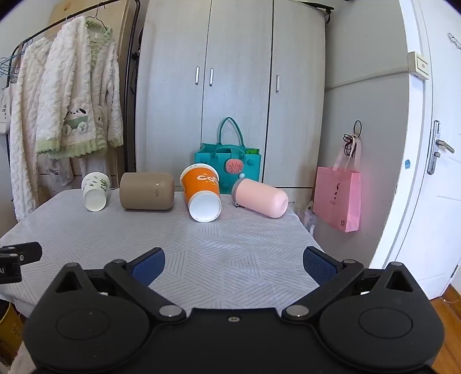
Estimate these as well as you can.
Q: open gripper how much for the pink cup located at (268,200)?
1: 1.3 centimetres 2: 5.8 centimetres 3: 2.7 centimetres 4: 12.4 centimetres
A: 2
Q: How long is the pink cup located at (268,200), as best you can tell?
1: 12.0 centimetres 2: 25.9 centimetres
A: 1
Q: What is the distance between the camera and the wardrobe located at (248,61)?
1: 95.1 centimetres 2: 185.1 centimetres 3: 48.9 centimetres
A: 1
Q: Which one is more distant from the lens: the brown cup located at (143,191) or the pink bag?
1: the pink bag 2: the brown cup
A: 1
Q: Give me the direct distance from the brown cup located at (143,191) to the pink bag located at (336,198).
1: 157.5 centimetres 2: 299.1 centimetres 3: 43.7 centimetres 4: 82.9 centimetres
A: 4
